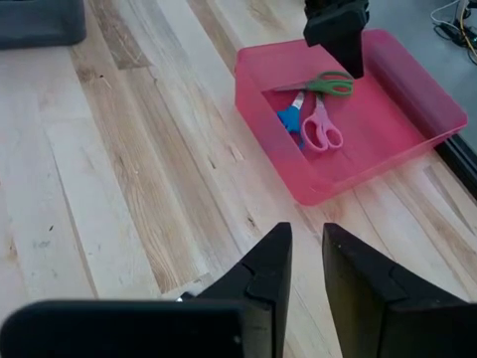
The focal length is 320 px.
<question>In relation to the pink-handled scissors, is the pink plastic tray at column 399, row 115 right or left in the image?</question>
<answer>right</answer>
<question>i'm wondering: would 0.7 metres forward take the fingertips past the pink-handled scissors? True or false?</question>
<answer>true</answer>
